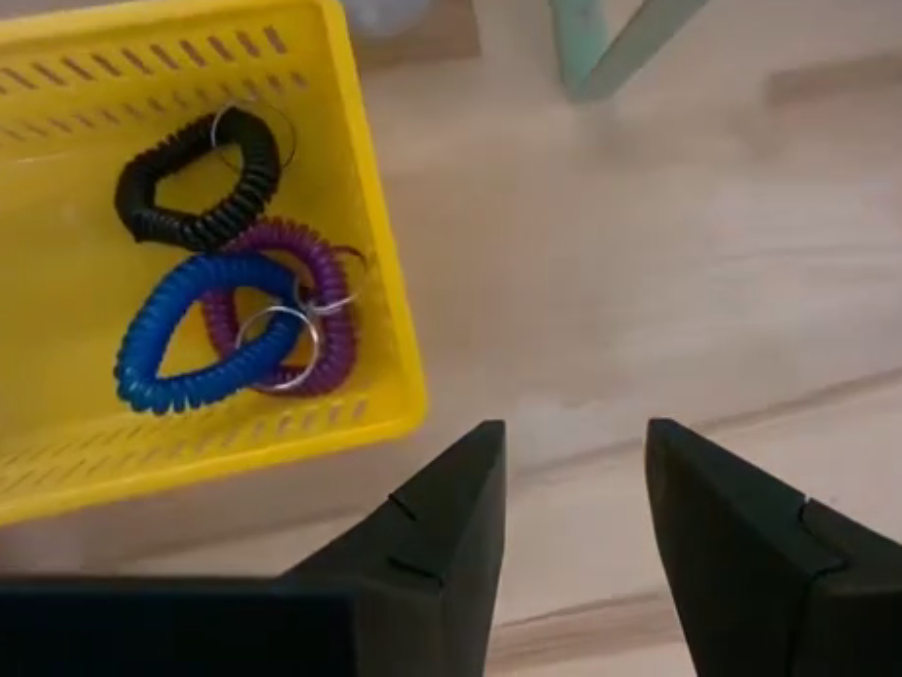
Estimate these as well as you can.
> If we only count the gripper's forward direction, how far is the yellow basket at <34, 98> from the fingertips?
8.5 cm in the pointing direction.
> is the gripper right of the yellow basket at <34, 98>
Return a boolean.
true
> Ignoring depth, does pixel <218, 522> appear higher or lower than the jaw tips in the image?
In the image, pixel <218, 522> appears lower than the jaw tips.
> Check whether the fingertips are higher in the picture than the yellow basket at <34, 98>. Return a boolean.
False.
